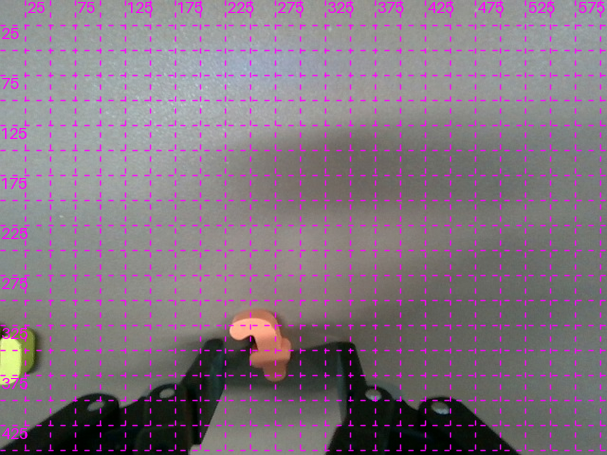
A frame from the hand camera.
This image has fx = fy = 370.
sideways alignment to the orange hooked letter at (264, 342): 0.6 cm to the left.
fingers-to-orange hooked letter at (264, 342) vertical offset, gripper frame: 1.7 cm up.
